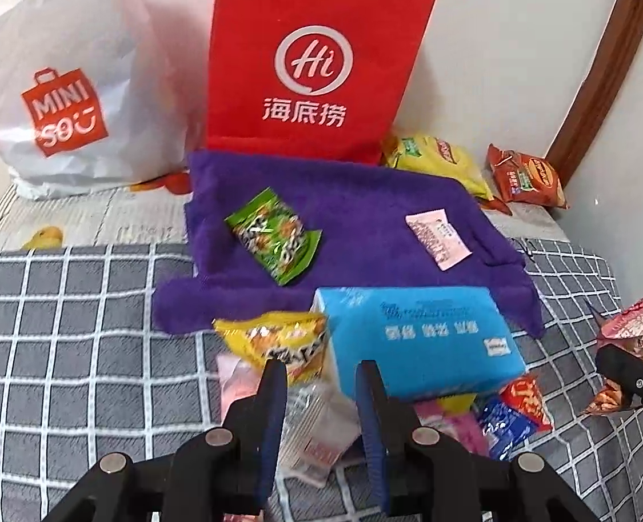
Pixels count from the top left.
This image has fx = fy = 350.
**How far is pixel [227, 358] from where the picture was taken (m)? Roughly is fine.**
Looks like 0.24 m.

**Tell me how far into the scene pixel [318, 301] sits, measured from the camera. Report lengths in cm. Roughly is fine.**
It's roughly 24 cm from the lens.

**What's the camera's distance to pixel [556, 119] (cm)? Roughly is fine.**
It's about 57 cm away.

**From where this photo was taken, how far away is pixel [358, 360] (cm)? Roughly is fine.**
Maybe 21 cm.

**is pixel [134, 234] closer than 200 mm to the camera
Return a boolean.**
False

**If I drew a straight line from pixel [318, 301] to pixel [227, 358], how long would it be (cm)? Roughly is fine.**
Just about 8 cm.

